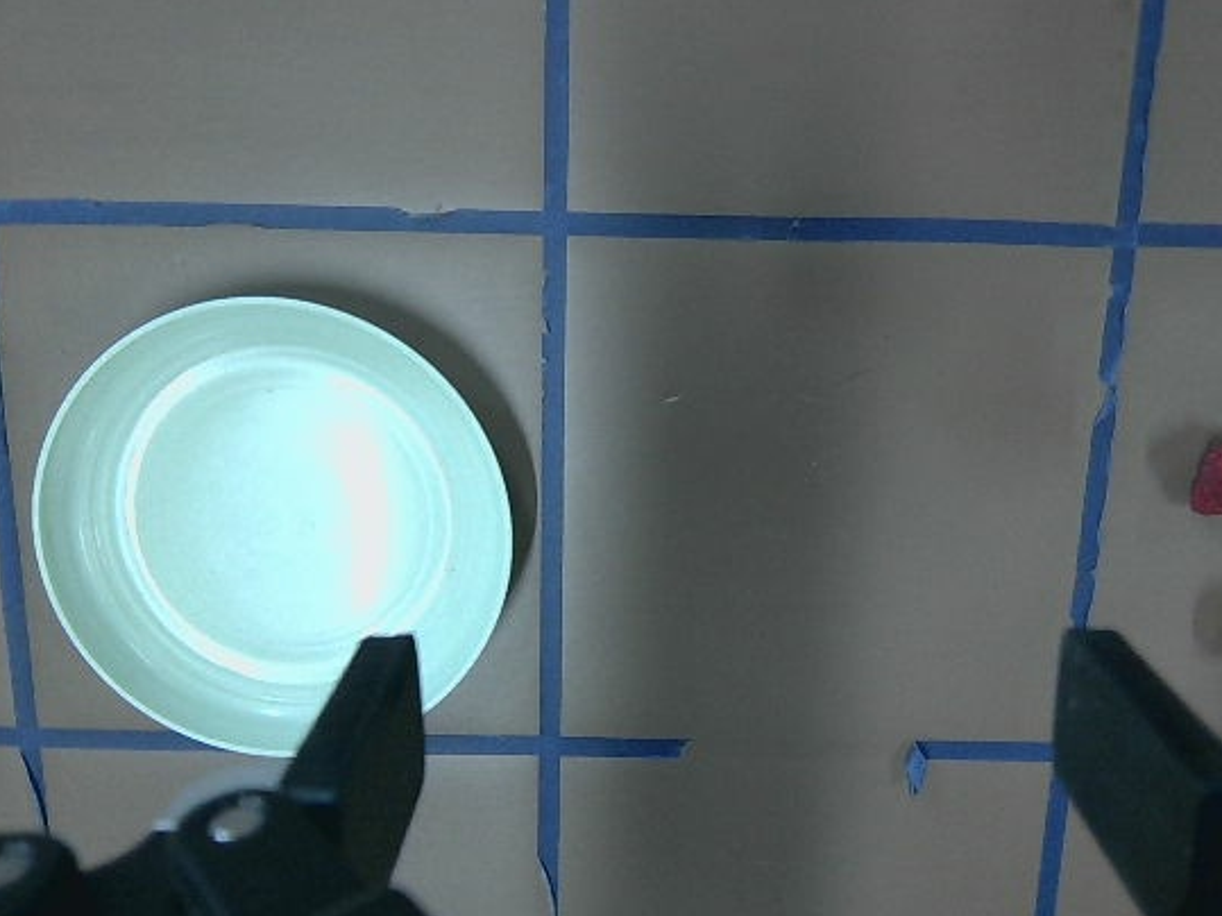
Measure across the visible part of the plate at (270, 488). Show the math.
Physical size ~ 19.3 cm
Opposite edges: (49, 592), (491, 447)
Size in the image = sqrt((491 - 49)**2 + (592 - 447)**2) = 465 px
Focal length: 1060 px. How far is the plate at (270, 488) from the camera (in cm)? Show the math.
Depth = focal length * physical size / size in the image = 1060 * 19.3 / 465 = 44.0 cm
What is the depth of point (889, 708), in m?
0.484
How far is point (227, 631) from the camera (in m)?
0.464
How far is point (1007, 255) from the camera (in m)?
0.442
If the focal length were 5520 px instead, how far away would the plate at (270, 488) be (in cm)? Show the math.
Depth = focal length * physical size / size in the image = 5520 * 19.3 / 465 = 229.1 cm
